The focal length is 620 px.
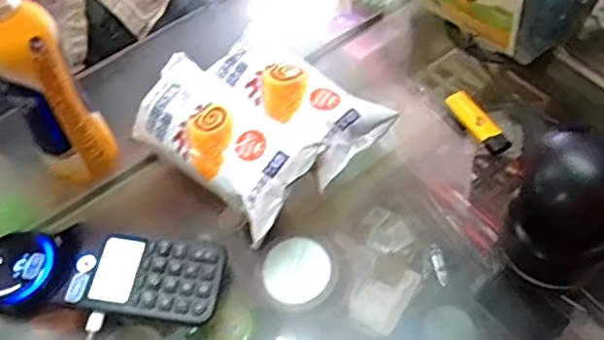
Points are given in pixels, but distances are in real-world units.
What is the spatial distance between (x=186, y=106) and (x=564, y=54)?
0.398 m

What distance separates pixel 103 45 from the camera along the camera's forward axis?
2.671ft

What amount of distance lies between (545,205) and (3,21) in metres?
0.418

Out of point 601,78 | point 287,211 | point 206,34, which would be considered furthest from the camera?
point 206,34

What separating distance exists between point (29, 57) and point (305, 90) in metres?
0.236

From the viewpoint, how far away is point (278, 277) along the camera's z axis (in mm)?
555

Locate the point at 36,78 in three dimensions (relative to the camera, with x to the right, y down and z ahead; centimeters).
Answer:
(-20.9, -7.2, 48.6)

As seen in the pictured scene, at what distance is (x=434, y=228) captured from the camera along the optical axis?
0.820 meters

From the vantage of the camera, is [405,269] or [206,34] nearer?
[405,269]

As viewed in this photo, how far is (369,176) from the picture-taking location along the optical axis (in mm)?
852

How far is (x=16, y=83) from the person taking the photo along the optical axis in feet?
1.597

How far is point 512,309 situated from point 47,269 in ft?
1.900

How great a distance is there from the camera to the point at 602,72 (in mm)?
624

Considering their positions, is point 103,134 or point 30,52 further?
point 103,134

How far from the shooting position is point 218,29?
0.985 meters

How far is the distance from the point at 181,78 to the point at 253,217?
16.4cm

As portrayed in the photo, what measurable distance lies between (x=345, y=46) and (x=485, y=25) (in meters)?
0.250

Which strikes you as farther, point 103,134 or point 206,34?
point 206,34

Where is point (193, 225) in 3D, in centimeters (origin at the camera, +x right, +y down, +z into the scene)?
(-11.2, 5.8, 63.7)

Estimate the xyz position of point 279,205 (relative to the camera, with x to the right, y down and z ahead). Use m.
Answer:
(-0.019, 0.030, 0.518)

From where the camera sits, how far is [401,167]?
84.7 cm

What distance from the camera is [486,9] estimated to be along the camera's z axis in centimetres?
62.9

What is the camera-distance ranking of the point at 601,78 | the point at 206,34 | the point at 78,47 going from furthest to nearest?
the point at 206,34, the point at 78,47, the point at 601,78
